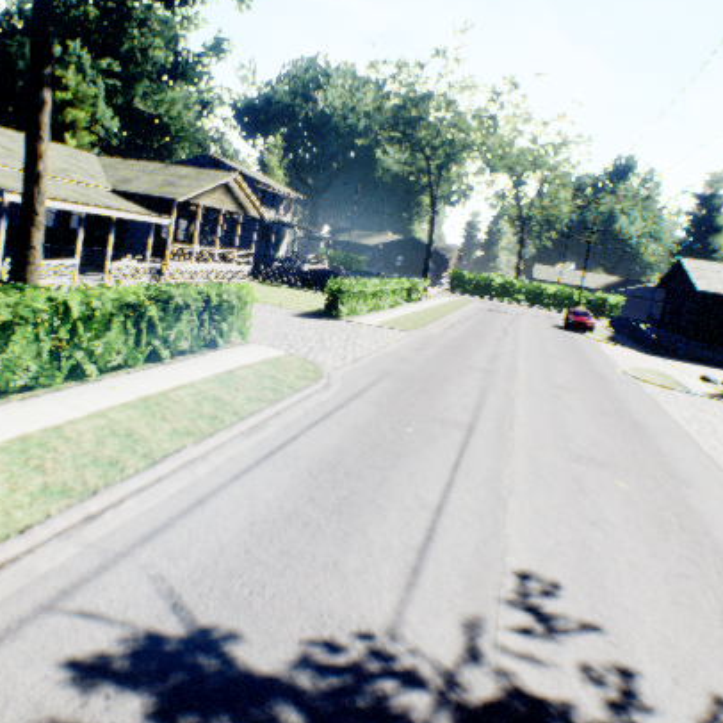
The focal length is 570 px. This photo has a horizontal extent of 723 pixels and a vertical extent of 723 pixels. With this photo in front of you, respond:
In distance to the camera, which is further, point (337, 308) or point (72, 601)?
point (337, 308)

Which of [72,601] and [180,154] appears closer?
[72,601]

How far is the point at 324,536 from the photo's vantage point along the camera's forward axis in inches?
281

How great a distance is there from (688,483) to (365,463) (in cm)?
681

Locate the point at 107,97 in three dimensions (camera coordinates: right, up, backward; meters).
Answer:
(-27.06, 28.19, -55.08)

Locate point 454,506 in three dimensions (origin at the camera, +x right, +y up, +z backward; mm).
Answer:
(1297, -2031, -8823)

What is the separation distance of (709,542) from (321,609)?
674 centimetres

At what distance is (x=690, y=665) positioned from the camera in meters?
6.36

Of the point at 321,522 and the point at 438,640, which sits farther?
the point at 321,522

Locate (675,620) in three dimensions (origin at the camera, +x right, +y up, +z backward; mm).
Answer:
(3390, -2765, -7125)

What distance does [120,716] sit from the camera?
4.15 m

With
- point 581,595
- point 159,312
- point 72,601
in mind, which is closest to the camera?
point 72,601

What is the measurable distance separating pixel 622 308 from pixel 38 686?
85137 millimetres

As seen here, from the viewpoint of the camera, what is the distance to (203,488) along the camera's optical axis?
7.67 meters

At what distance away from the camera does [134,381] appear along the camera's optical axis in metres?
11.1

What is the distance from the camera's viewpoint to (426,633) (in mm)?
5846

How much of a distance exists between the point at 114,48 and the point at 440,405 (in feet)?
203

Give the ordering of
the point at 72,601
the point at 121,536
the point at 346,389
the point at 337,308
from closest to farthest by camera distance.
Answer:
1. the point at 72,601
2. the point at 121,536
3. the point at 346,389
4. the point at 337,308

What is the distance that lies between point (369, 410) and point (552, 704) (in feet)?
26.0

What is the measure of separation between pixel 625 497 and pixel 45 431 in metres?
9.55

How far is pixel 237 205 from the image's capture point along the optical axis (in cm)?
3466

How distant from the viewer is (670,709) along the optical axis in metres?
5.65

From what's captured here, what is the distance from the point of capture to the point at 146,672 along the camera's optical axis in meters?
4.57
